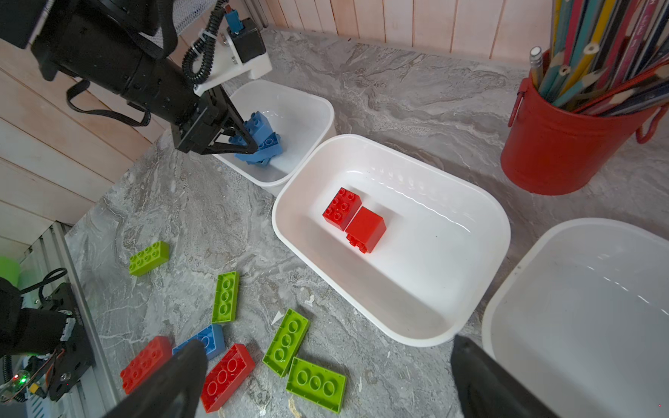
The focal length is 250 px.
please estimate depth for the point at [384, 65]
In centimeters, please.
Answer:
49
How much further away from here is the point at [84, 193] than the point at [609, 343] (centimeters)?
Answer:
38
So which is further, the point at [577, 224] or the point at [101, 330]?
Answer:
point at [101, 330]
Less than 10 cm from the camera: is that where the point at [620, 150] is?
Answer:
nope
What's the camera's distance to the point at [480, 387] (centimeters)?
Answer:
8
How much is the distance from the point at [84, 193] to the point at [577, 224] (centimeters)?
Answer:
91
